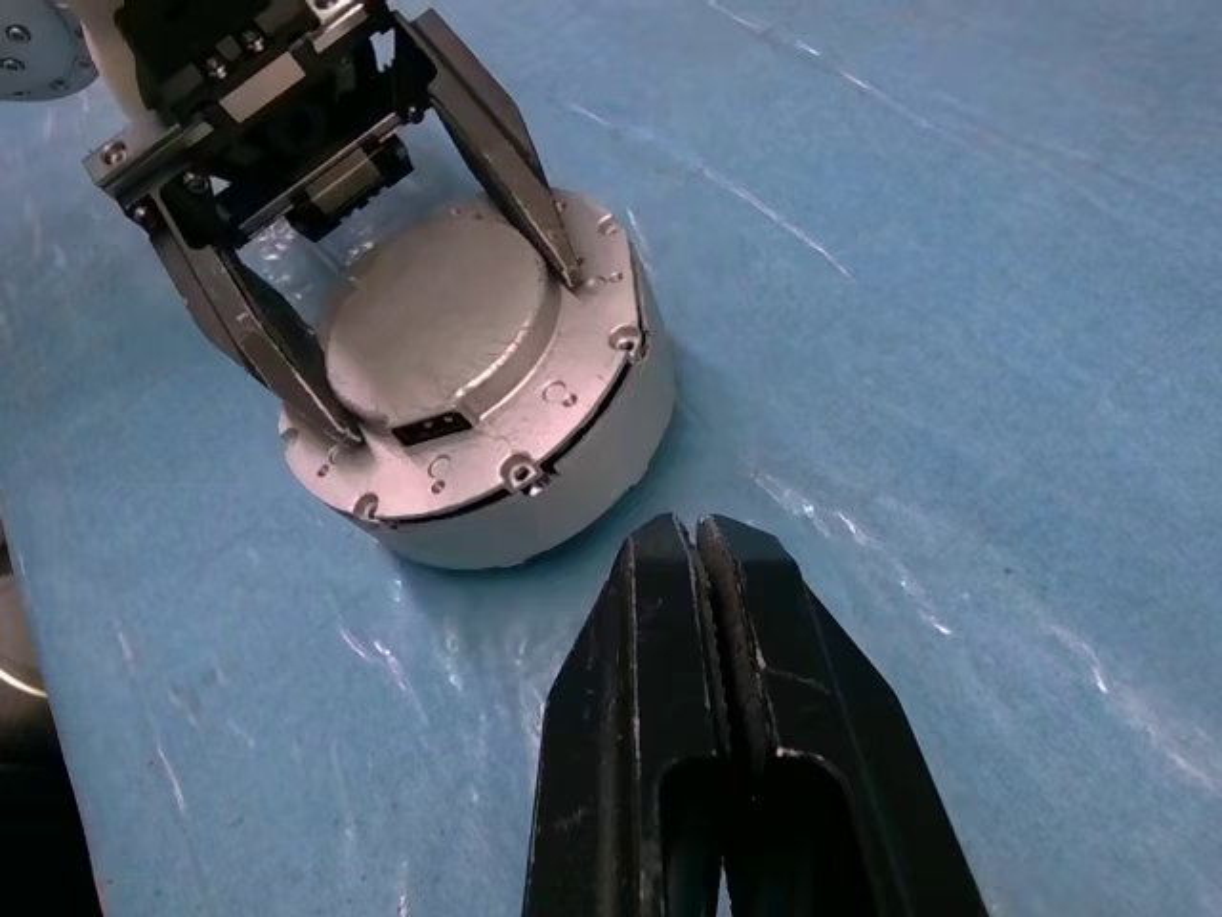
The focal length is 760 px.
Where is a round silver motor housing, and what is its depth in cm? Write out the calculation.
Pixel: (510, 392)
Edge pixels: (308, 486), (649, 294)
Apparent size = sqrt((649 - 308)^2 + (486 - 294)^2) = 391 px
Actual size: about 8.4 cm
Depth = focal length * actual size / apparent size = 760 * 8.4 / 391 = 16.3 cm
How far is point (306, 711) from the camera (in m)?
0.177
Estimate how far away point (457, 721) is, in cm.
16.7
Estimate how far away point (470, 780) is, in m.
0.160
